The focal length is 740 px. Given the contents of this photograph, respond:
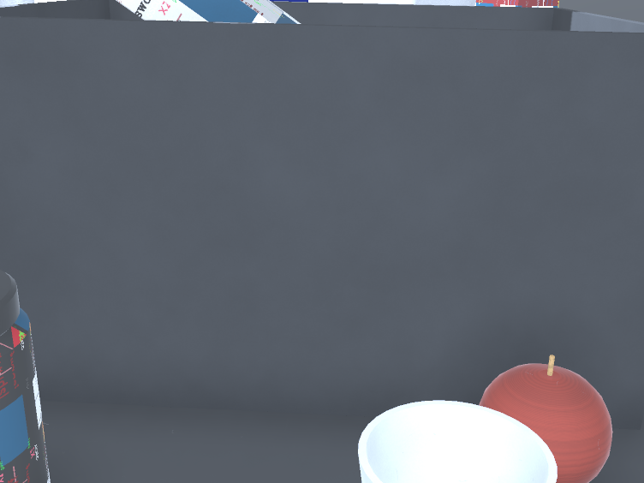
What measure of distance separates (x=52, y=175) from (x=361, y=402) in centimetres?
21.3

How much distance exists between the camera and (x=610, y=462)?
0.396 m

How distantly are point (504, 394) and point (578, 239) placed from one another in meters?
0.093

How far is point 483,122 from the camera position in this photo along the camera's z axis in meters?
0.370

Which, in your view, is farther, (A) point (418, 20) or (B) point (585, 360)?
(A) point (418, 20)

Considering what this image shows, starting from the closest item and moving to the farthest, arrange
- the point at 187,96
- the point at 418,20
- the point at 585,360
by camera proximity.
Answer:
1. the point at 187,96
2. the point at 585,360
3. the point at 418,20

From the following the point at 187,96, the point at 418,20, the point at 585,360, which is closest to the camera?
the point at 187,96

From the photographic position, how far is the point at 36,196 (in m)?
0.398

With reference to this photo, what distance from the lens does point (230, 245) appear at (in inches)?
15.78

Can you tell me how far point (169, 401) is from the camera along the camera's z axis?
0.437m

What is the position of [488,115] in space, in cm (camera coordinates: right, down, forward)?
(8.3, -6.3, 36.9)

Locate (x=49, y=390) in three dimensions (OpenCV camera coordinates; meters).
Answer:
(-0.162, 0.089, 0.439)

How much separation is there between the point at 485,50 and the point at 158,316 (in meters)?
0.227

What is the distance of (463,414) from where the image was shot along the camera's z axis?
0.307m

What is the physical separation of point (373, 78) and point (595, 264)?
0.506ft

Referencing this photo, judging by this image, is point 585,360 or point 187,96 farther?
point 585,360

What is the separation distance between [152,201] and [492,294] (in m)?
0.190

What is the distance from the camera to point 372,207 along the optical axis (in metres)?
0.389

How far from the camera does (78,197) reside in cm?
39.7

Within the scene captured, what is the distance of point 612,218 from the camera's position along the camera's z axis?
0.383 meters

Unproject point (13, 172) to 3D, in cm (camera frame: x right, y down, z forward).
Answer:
(-16.5, -3.7, 39.4)

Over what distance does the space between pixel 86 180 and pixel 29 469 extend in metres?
0.149
